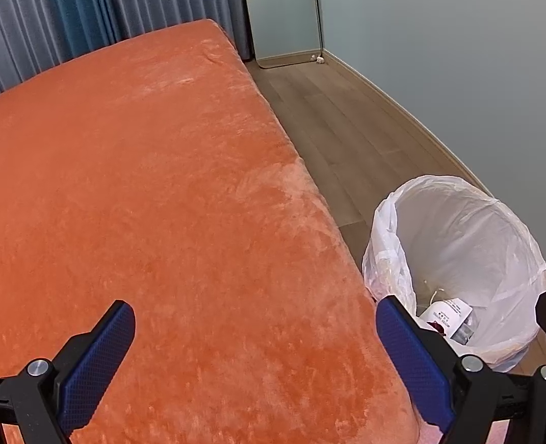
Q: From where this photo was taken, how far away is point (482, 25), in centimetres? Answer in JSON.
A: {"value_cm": 71.6}
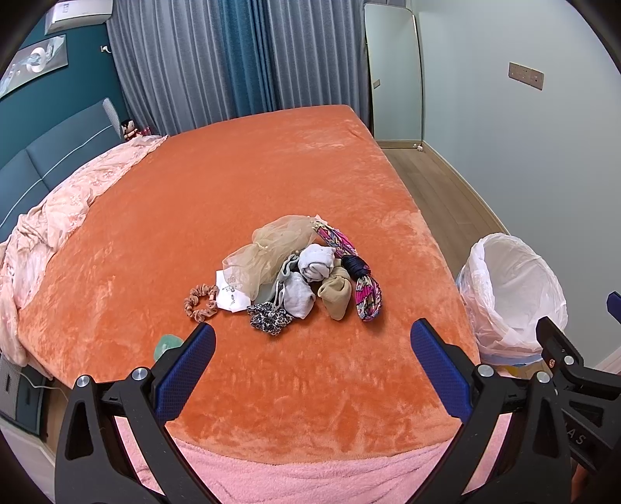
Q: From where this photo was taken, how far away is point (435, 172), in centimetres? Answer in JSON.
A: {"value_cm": 160.0}
